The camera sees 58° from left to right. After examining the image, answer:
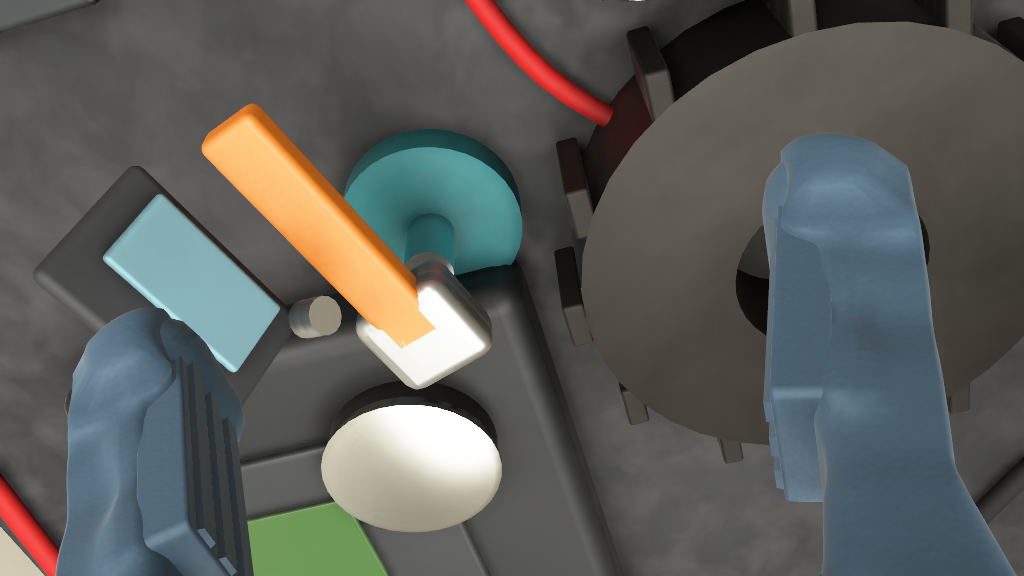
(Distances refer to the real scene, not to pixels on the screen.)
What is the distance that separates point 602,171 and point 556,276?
4.14 inches

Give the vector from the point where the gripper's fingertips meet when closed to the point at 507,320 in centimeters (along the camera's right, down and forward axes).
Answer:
(0.1, 1.8, 38.3)

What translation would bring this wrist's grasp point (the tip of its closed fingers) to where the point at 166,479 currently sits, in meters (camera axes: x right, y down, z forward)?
(-0.033, 0.020, -0.025)

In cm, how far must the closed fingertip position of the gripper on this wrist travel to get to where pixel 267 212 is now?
27.9

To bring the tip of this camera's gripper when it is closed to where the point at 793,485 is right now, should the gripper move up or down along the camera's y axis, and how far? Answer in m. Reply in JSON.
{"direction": "down", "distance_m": 0.019}

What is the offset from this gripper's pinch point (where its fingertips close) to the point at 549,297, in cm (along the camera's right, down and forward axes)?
(2.7, 0.6, 44.2)

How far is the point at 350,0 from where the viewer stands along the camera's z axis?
0.46 metres

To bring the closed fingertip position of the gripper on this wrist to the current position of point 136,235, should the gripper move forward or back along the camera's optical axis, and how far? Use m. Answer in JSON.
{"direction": "forward", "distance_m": 0.207}

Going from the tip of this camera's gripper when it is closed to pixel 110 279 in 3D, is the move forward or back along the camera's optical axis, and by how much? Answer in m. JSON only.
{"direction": "forward", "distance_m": 0.202}

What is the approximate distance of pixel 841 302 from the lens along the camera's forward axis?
0.09m

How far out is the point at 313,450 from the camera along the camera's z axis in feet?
1.79

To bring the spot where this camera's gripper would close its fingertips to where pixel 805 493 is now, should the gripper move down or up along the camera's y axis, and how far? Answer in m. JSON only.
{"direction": "down", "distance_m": 0.020}

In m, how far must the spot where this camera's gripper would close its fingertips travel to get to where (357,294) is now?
0.29

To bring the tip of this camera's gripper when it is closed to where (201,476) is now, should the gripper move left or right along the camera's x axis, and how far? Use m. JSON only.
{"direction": "left", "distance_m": 0.030}

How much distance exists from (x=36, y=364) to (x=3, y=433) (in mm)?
69

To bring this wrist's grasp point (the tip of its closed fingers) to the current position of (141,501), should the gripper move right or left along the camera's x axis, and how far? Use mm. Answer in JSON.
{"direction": "left", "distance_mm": 35}

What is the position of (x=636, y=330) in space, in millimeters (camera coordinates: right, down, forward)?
(67, 23, 500)

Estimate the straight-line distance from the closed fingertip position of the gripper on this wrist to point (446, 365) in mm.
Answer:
313

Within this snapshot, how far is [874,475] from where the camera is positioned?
0.248ft

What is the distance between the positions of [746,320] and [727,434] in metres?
0.09
